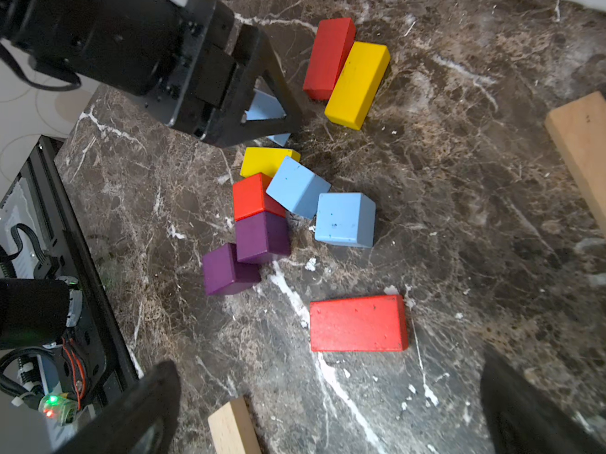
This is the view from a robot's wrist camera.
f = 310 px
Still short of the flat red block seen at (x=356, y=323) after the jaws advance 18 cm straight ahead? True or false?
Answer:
False
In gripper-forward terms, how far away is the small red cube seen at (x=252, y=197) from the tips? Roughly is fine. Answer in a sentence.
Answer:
The remaining forward travel before the fingers are even with the small red cube seen at (x=252, y=197) is 0.14 m.
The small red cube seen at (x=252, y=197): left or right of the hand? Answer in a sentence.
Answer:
Relative to the gripper, the small red cube seen at (x=252, y=197) is on the left.
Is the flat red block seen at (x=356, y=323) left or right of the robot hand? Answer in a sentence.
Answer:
To reach the flat red block seen at (x=356, y=323), the hand has to go right.
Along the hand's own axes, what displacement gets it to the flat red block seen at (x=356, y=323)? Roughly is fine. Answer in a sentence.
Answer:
Move the gripper 0.02 m to the right, 0.06 m down and 0.08 m forward.
